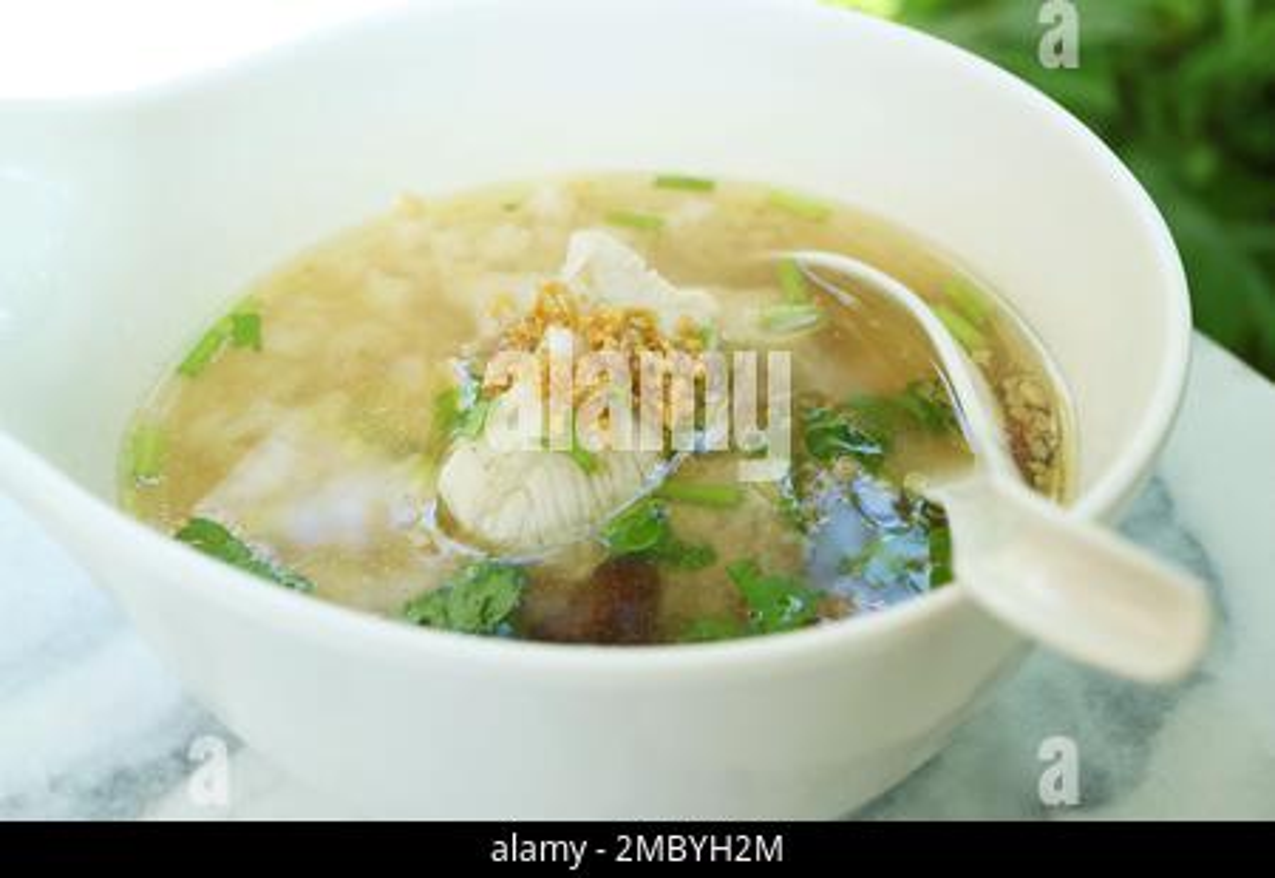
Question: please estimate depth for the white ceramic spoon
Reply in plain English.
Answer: Relative to the camera, the white ceramic spoon sits at a depth of 0.321 m.

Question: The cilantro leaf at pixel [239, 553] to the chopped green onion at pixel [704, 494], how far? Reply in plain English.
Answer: The distance of the cilantro leaf at pixel [239, 553] from the chopped green onion at pixel [704, 494] is about 0.082 m.

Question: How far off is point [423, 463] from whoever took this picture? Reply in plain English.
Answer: Looking through the camera, point [423, 463] is about 0.438 m away.

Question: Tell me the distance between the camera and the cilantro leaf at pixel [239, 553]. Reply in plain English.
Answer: Along the camera's viewing axis, the cilantro leaf at pixel [239, 553] is 0.419 m out.

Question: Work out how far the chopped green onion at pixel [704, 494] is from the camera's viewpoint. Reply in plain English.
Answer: The camera depth at the chopped green onion at pixel [704, 494] is 0.424 m.

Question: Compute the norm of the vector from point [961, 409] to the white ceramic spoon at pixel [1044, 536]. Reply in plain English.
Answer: The direct distance between point [961, 409] and the white ceramic spoon at pixel [1044, 536] works out to 0.125 m.

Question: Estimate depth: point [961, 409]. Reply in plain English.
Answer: As far as I can tell, point [961, 409] is 0.444 m from the camera.

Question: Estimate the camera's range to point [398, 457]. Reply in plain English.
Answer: In this image, the depth of point [398, 457] is roughly 0.442 m.

